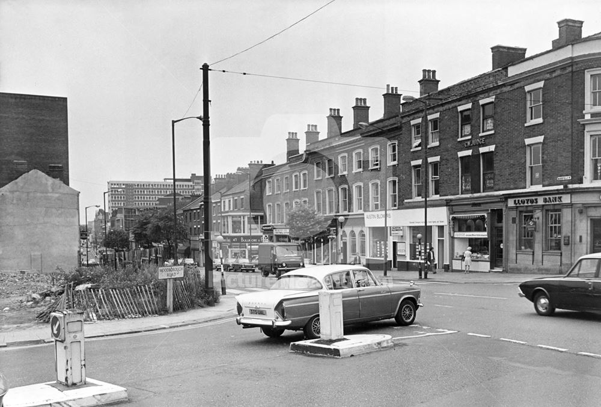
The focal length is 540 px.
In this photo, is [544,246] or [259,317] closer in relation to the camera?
[259,317]

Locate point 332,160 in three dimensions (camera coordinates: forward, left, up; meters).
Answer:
(37.94, -2.26, 3.04)

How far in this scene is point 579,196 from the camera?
26.4m

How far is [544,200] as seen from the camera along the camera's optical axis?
28.0m

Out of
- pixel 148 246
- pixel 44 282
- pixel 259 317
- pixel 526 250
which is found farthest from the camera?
pixel 148 246

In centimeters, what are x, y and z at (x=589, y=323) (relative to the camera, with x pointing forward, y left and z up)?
(1172, -627, -261)

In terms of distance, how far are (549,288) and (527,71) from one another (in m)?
19.5

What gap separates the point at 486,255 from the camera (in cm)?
3234

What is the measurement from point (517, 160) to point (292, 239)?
1768cm

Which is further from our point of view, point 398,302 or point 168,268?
point 168,268

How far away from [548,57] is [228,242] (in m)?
29.2

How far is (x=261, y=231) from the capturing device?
45.7 m

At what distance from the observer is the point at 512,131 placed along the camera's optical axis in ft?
99.5

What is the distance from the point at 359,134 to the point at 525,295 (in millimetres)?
27183

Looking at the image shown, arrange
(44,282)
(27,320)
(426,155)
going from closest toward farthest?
(27,320)
(44,282)
(426,155)

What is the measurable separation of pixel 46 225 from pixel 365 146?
76.5 ft

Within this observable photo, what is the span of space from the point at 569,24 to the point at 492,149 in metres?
7.61

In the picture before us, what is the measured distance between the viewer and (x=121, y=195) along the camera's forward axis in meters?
53.2

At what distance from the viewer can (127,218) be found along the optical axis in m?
62.4

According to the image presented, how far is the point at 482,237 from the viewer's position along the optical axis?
32812 millimetres

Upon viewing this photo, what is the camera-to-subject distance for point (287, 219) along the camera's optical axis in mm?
39562

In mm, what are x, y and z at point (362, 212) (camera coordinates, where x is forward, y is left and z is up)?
(38469, -4434, -643)
